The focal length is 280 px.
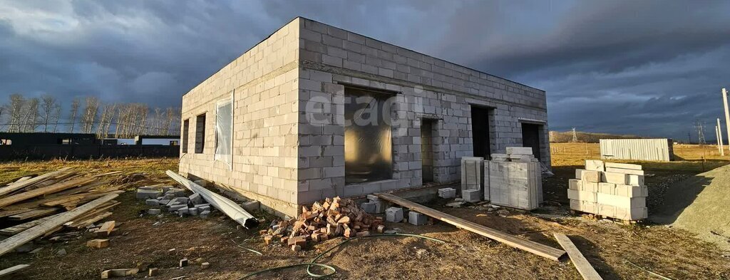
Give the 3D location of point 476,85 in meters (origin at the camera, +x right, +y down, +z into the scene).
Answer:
(4.12, -2.00, 10.30)

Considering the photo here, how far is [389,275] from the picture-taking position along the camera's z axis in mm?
3656

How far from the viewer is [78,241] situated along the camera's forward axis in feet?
17.1

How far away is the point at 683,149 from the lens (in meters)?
39.3

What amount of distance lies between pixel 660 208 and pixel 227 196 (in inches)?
456

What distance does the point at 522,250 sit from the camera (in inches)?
175

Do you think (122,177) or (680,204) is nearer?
(680,204)

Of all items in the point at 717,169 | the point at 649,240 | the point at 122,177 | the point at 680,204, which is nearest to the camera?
the point at 649,240

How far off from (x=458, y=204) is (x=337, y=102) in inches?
168

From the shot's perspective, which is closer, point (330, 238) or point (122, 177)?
point (330, 238)

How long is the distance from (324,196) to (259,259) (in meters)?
2.15

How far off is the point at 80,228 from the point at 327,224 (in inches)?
210

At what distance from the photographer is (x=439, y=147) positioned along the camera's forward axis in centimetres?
870

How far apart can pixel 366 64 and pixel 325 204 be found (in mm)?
3680

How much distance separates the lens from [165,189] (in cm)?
989

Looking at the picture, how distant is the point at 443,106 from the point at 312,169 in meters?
4.97

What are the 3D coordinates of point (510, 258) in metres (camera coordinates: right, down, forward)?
(2.16, 1.77, 4.15)

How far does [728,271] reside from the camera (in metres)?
3.75

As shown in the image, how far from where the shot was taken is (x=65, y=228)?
574 centimetres

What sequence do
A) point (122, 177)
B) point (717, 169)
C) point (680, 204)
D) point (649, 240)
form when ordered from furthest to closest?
1. point (122, 177)
2. point (717, 169)
3. point (680, 204)
4. point (649, 240)

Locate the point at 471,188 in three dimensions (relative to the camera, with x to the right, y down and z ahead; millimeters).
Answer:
(3195, 1453, 8359)

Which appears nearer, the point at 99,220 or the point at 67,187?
the point at 99,220

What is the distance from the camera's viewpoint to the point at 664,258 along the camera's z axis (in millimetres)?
4184
